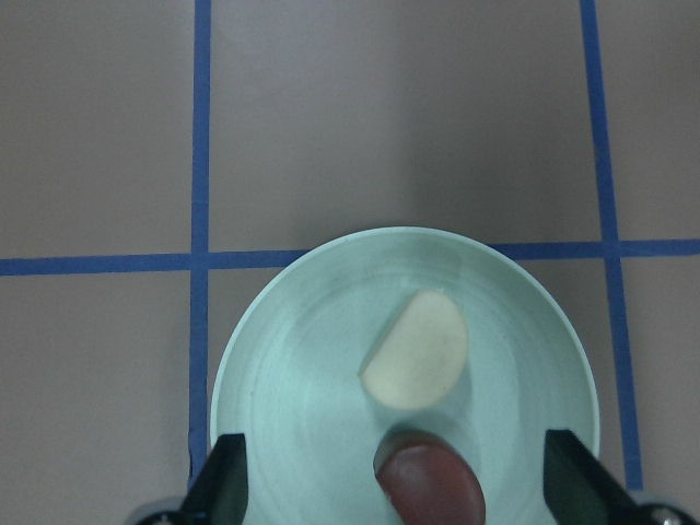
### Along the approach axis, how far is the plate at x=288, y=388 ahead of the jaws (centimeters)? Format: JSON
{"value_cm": 11.7}

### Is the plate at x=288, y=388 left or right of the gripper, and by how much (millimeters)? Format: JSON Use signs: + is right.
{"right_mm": -48}

